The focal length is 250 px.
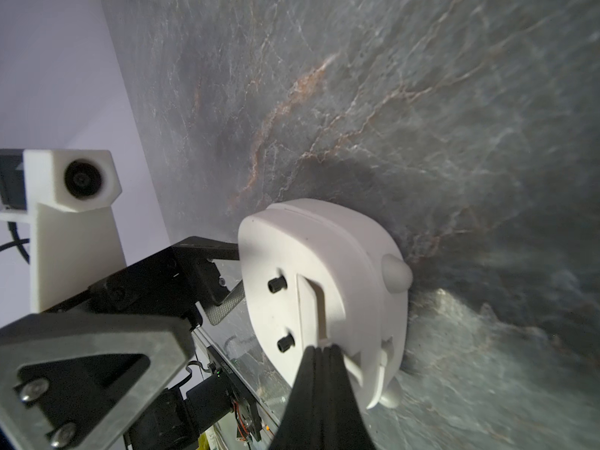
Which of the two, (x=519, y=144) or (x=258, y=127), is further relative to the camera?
(x=258, y=127)

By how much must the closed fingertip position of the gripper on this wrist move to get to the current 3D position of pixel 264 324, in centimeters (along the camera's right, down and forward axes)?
(-2.7, 0.2, 4.5)

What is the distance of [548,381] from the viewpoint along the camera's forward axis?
75 mm

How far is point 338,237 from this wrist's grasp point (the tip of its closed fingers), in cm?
4.5

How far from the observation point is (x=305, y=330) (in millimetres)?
105

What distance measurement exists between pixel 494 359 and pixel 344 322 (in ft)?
0.184

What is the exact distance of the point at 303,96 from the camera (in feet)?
0.430

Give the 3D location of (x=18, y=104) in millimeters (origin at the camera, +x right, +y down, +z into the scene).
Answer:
(-522, -210, 505)

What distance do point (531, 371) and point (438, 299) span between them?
33 mm

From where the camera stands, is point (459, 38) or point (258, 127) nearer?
point (459, 38)

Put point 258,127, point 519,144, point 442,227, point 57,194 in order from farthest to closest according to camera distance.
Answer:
point 258,127
point 57,194
point 442,227
point 519,144

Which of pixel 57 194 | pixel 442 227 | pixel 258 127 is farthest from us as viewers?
pixel 258 127

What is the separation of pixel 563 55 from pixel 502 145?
0.022 meters

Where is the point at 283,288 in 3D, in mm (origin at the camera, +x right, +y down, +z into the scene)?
(-7, 27, 116)

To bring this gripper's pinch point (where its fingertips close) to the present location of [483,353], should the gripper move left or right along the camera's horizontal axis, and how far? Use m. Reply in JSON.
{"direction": "right", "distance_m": 0.060}

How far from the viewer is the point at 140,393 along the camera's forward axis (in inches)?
4.12

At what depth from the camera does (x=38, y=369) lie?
10.6 centimetres

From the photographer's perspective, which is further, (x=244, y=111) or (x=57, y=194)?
(x=244, y=111)

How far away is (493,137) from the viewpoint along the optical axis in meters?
0.071

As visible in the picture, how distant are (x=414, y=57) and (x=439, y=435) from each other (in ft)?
0.499

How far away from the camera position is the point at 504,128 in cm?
6.8

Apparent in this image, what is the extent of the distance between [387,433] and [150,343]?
0.137 meters

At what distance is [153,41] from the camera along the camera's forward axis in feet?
1.042

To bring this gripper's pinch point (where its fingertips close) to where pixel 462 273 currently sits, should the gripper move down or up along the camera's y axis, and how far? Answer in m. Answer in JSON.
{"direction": "up", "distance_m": 0.032}

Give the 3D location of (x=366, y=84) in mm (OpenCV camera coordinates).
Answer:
(27, -54, 100)

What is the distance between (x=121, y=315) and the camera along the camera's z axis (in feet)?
0.350
